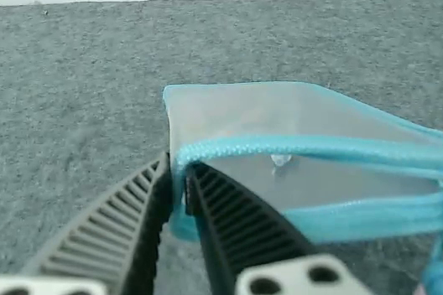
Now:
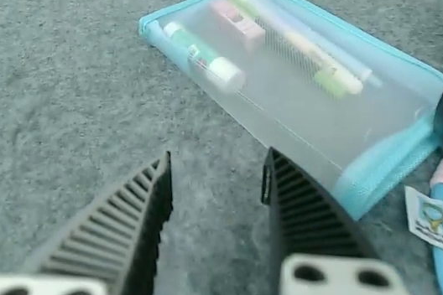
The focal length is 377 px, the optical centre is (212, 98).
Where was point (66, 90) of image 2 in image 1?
[114, 124]
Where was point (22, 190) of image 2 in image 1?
[72, 215]
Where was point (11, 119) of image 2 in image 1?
[64, 148]
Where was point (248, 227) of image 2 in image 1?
hidden
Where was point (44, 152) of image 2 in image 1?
[93, 180]
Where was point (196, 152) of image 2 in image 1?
hidden
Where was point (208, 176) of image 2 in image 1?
hidden
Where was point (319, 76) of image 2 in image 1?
moved
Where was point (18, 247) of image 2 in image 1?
hidden
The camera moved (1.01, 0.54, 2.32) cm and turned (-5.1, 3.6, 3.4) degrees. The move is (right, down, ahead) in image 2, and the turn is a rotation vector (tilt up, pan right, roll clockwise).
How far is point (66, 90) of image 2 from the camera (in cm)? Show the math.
In image 1: (114, 124)
Lens distortion: small
Without the rotation = (114, 124) rotated by (5.1, -3.6, -3.4) degrees = (89, 97)
Shift in x = 89 - 66 = 23 px
Pixels from centre = 89 - 212 = -123 px
Depth = (focal length * move right - pixels from centre * move ahead) / shift = (377 * 1.01 - (-123) * 2.32) / 23 = (380.77 - (-285.36)) / 23 = 666.13 / 23 = 29.0 cm
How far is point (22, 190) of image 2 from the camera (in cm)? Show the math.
In image 1: (72, 215)
Lens distortion: small
Without the rotation = (72, 215) rotated by (5.1, -3.6, -3.4) degrees = (54, 190)
Shift in x = 54 - 22 = 32 px
Pixels from centre = 54 - 212 = -158 px
Depth = (focal length * move right - pixels from centre * move ahead) / shift = (377 * 1.01 - (-158) * 2.32) / 32 = (380.77 - (-366.56)) / 32 = 747.33 / 32 = 23.4 cm
